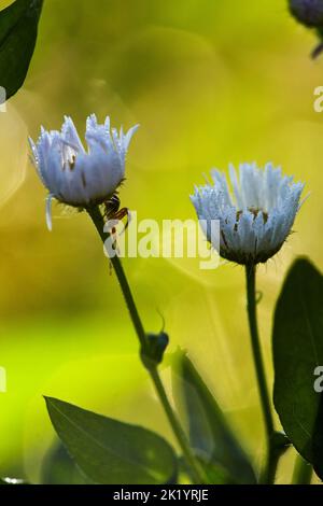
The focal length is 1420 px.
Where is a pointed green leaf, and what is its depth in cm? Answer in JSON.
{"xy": [112, 447], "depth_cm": 24.5}
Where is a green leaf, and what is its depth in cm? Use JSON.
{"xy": [209, 425], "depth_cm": 27.2}
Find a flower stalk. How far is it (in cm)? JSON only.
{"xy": [144, 346], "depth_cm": 23.7}
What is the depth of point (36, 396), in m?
0.323
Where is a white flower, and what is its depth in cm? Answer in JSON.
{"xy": [81, 163], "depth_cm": 23.0}
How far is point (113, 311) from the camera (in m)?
0.366
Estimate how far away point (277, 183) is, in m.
0.255
